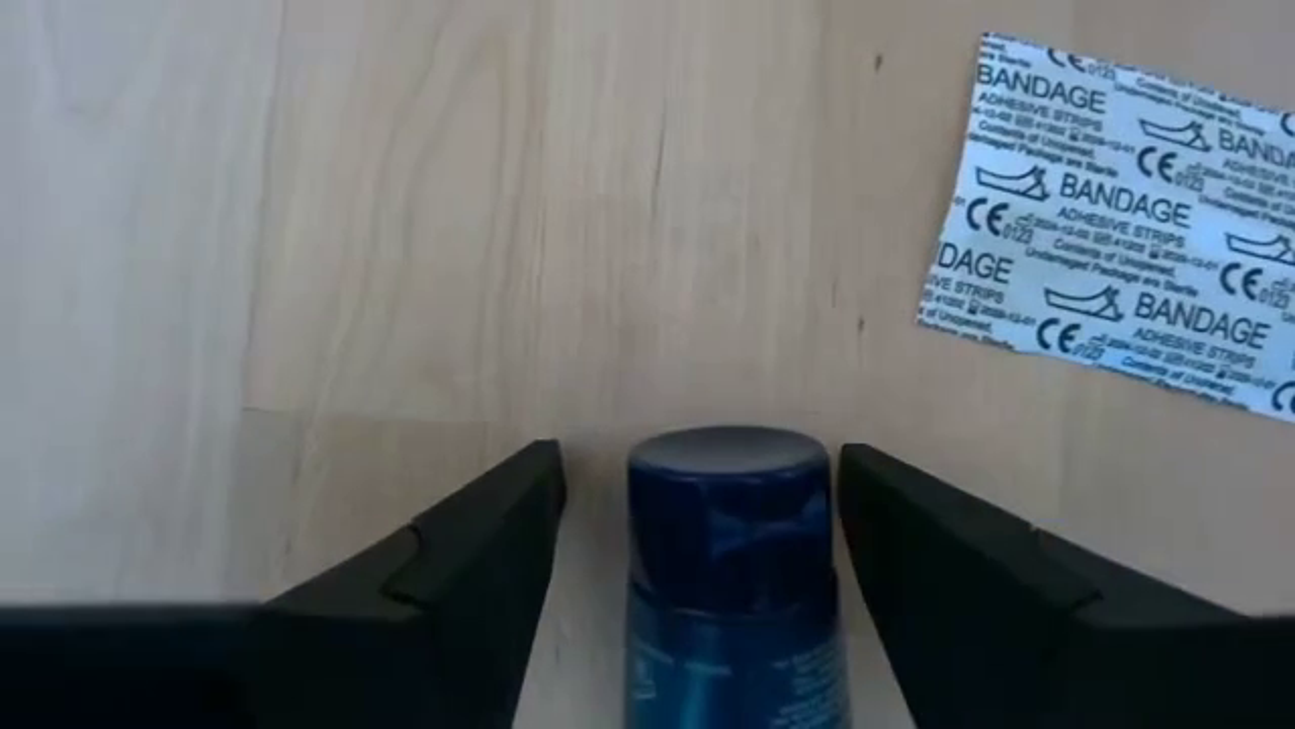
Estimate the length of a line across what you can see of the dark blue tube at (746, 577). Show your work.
True size: about 2.8 cm
Edge pixels: (630, 577), (836, 577)
Size in the image = 836 - 630 = 206 px
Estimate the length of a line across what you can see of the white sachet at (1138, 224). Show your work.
True size: about 5.2 cm
Edge pixels: (1103, 367), (1174, 82)
Size in the image = sqrt((1174 - 1103)^2 + (367 - 82)^2) = 294 px
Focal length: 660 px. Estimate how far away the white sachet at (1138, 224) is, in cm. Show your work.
Depth = focal length * true size / size in the image = 660 * 5.2 / 294 = 11.7 cm
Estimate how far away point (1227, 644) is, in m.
0.04
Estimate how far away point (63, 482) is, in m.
0.10
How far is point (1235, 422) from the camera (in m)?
0.12
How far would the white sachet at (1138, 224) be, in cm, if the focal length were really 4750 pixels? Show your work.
Depth = focal length * true size / size in the image = 4750 * 5.2 / 294 = 84.0 cm
